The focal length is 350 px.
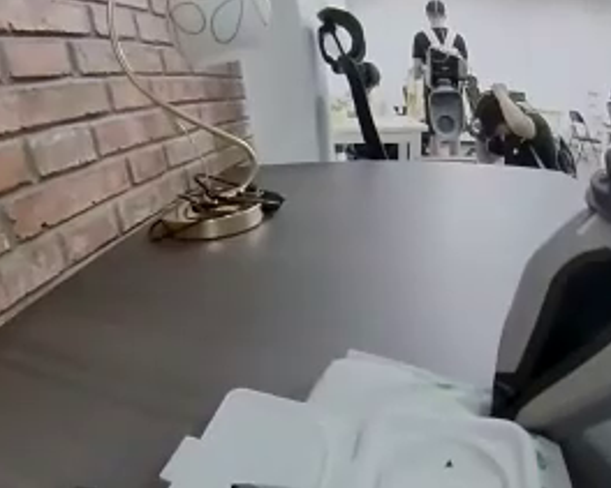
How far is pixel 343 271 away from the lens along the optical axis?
13.99 inches

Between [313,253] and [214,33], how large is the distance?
0.920 feet

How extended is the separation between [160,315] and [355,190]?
1.469 feet

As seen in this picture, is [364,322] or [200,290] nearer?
[364,322]

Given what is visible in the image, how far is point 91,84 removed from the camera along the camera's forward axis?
422mm

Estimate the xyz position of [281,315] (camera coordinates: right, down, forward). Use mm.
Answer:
(-18, 57, 282)

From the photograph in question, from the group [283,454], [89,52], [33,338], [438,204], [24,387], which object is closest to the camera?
[283,454]

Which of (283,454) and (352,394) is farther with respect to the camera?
(352,394)

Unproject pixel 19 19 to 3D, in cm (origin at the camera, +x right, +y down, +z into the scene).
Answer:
(-30.1, -29.2, 29.4)

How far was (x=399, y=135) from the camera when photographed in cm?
182.8

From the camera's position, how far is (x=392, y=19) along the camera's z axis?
15.082 feet

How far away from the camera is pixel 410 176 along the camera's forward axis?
732mm

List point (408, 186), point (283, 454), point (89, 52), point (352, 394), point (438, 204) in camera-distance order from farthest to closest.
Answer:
point (408, 186) > point (438, 204) > point (89, 52) > point (352, 394) > point (283, 454)

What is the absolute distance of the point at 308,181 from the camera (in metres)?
0.727

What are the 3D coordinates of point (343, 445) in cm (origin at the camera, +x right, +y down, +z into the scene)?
(1.7, 6.9, 11.5)

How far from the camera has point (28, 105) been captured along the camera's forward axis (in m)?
0.314

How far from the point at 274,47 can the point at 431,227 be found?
0.819 m

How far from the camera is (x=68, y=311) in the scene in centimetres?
28.4

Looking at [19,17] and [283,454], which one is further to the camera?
[19,17]

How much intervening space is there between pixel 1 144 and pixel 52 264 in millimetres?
157

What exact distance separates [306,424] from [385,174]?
0.688 metres

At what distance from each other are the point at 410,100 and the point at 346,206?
4180 mm

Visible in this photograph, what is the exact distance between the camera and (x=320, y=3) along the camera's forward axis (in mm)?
1223
